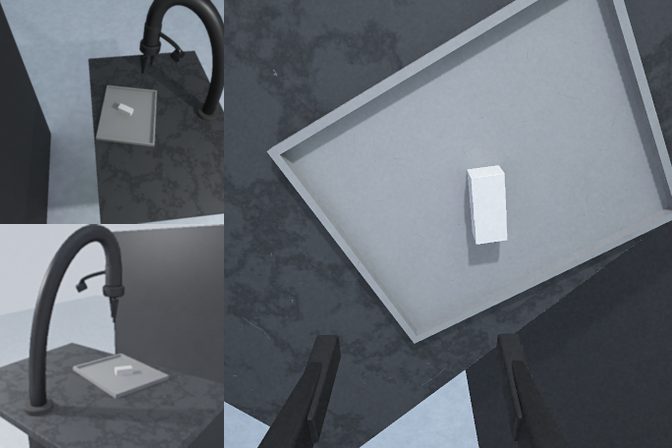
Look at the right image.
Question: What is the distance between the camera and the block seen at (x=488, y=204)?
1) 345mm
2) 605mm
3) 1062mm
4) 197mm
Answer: 1)

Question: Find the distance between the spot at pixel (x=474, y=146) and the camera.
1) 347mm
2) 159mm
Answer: 1)

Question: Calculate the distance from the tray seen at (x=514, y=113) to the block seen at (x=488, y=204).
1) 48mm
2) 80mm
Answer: 2)

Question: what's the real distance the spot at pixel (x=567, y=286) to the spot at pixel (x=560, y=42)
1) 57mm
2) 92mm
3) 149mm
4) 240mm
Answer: 4)

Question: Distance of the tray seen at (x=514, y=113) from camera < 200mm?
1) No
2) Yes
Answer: 1)

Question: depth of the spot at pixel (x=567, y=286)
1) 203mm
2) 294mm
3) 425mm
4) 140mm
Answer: 3)

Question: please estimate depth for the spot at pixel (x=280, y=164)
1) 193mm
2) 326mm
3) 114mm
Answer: 2)

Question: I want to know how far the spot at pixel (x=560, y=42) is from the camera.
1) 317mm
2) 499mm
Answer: 1)

